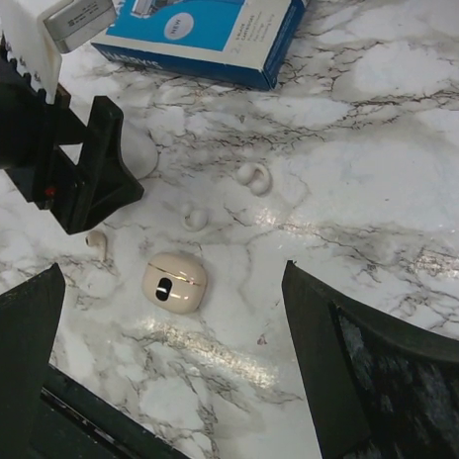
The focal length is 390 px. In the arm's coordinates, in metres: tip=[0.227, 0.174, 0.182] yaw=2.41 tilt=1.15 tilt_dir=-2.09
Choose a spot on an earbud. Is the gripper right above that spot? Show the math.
Earbud: pixel (254, 176)
Where the gripper would land: (275, 294)
Gap right in the picture ≈ -0.010 m
Gap up in the picture ≈ 0.095 m
Picture right, in the arm's axes = (cos(yaw), sin(yaw)) = (cos(2.41), sin(2.41)) = (-0.744, 0.668)
Picture up, in the arm's axes = (-sin(yaw), cos(yaw)) = (-0.668, -0.744)
Move = gap right × picture right + gap up × picture up = -0.010 × (-0.744, 0.668) + 0.095 × (-0.668, -0.744) = (-0.056, -0.077) m
Target = tip + move = (0.227, 0.174) + (-0.056, -0.077) = (0.171, 0.097) m
Distance to move = √((-0.056)² + (-0.077)²) = 0.095 m
Lined up (within 0.02 m)? 0.095 ≥ 0.02, so no
